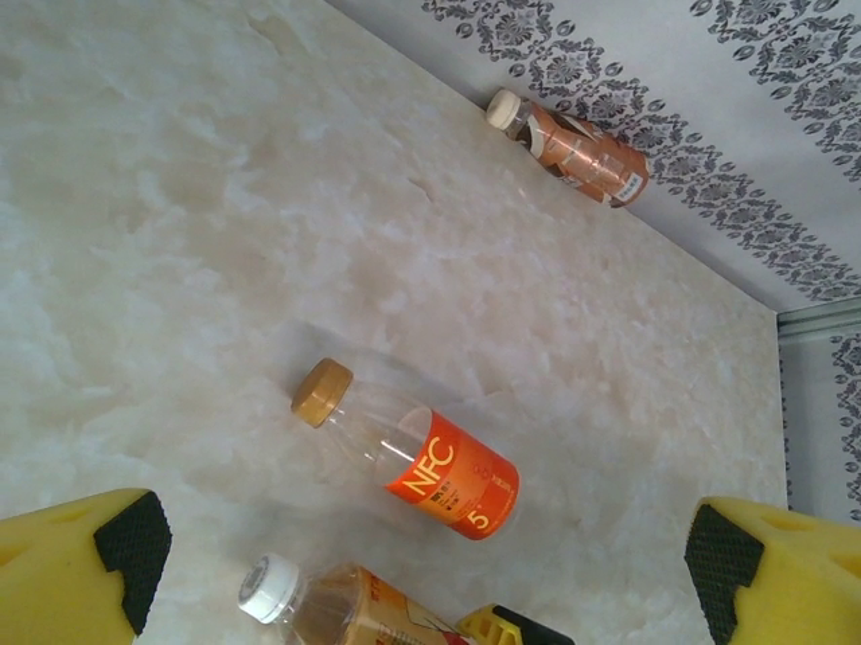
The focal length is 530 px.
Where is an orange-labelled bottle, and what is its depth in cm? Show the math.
Pixel: (401, 442)
Opposite edges: (304, 379), (509, 515)
Size in pixels = √((509 − 304)² + (515 − 379)²) = 246 px
True size ≈ 15.4 cm
Depth = focal length × true size / size in pixels = 530 × 15.4 / 246 = 33.2 cm
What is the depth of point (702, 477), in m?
0.565
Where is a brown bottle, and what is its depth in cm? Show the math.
Pixel: (606, 168)
Opposite edges: (491, 102), (642, 190)
Size in pixels = √((642 − 491)² + (190 − 102)²) = 175 px
True size ≈ 16.7 cm
Depth = focal length × true size / size in pixels = 530 × 16.7 / 175 = 50.6 cm
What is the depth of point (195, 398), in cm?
30.5
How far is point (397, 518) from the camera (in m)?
0.359
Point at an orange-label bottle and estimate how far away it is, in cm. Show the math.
Pixel: (459, 480)
Opposite edges: (437, 517), (483, 445)
Size in pixels = √((483 − 437)² + (517 − 445)²) = 85 px
True size ≈ 5.3 cm
Depth = focal length × true size / size in pixels = 530 × 5.3 / 85 = 33.0 cm
